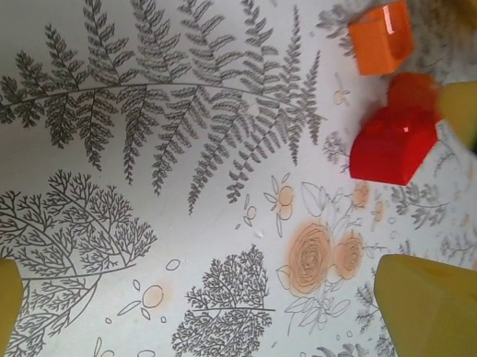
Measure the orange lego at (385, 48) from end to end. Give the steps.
Physical size ~ 3.8 cm
Edge pixels: (374, 7), (392, 73)
Size in pixels = sqrt((392 - 374)**2 + (73 - 7)**2) = 68 px
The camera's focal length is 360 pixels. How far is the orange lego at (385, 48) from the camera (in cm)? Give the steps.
Depth = focal length * physical size / size in pixels = 360 * 3.8 / 68 = 20.1 cm
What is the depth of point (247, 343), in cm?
16.9
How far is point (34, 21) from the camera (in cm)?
10.6
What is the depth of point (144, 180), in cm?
13.1
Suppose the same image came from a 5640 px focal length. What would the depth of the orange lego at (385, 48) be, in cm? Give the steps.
Depth = focal length * physical size / size in pixels = 5640 * 3.8 / 68 = 315.2 cm
